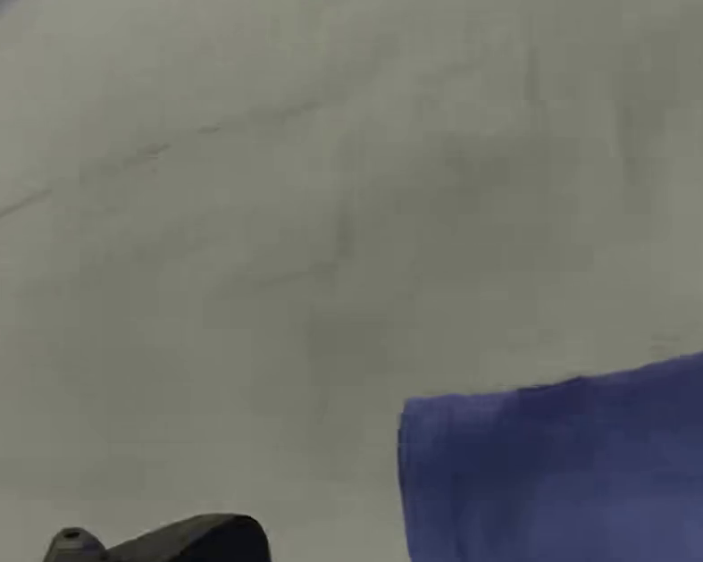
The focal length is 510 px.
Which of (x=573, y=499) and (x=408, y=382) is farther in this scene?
(x=408, y=382)

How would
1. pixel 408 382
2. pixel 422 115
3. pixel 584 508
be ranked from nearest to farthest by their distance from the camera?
pixel 584 508, pixel 408 382, pixel 422 115

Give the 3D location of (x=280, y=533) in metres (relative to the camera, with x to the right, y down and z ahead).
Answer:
(-0.028, 0.082, 0.160)

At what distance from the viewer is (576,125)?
190 millimetres

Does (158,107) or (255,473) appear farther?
(158,107)

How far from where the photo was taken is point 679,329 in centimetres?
14.0

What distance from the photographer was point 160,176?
26.3cm

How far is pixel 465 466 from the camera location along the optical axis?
14.7 cm

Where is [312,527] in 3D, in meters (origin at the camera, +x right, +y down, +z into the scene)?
(-0.017, 0.079, 0.157)

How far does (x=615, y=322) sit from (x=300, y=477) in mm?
117

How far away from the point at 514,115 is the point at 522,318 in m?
0.094

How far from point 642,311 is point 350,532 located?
120mm

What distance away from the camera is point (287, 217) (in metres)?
0.217

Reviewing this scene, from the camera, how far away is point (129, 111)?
1.012ft

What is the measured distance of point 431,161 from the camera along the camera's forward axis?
20.5cm

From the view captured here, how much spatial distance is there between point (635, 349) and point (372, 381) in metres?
0.088

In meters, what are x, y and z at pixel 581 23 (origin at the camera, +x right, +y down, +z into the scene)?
(0.108, -0.133, 0.217)

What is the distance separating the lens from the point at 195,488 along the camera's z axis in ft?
0.585

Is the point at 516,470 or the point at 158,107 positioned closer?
the point at 516,470

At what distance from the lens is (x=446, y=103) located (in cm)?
21.8

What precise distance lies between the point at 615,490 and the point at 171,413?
0.534 feet

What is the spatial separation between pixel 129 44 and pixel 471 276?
344 mm

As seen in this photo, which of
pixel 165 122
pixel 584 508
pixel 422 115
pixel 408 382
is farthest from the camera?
pixel 165 122
